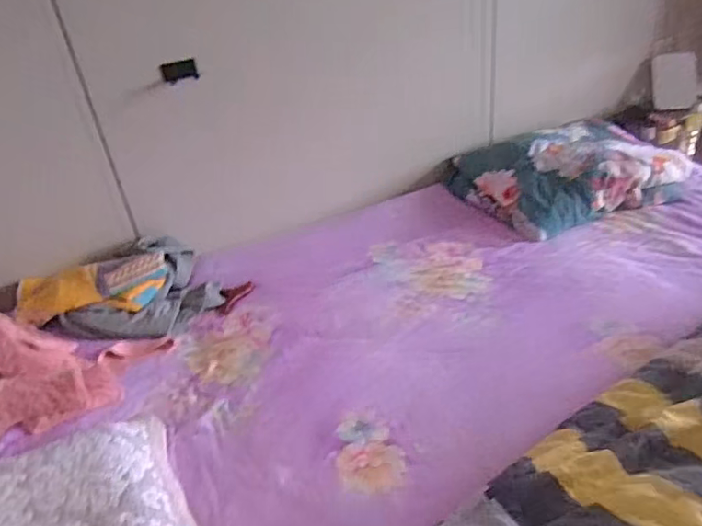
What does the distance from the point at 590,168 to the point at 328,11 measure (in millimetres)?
859

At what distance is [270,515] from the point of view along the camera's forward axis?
2.934ft

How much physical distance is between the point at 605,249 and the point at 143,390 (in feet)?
3.884

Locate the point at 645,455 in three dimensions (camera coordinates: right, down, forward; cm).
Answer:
(41.8, 27.4, 77.9)

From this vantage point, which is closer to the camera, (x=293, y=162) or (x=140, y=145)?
(x=140, y=145)

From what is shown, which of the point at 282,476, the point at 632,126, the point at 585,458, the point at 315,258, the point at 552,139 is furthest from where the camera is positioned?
the point at 632,126

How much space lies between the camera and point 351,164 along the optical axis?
5.756 ft

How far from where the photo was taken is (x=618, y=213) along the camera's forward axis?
1565mm

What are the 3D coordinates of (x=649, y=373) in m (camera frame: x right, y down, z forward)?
(0.529, 0.197, 0.975)

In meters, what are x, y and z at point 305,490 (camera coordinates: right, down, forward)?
(-0.076, 0.382, 0.923)

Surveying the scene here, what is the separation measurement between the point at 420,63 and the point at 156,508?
142.3 centimetres

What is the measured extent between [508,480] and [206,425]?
0.585 meters

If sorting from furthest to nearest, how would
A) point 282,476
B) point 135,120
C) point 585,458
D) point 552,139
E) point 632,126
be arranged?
point 632,126
point 552,139
point 135,120
point 282,476
point 585,458

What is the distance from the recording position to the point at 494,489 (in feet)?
2.622

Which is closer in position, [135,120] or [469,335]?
[469,335]

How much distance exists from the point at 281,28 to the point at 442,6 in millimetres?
506

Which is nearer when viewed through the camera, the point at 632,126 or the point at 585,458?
the point at 585,458

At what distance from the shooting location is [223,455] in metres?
1.015

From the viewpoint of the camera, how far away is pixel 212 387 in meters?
1.169

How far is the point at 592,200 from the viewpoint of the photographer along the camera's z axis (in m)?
1.512

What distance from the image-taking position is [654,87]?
1970 mm

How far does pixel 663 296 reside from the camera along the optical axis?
1248 millimetres

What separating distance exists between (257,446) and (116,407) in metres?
0.328
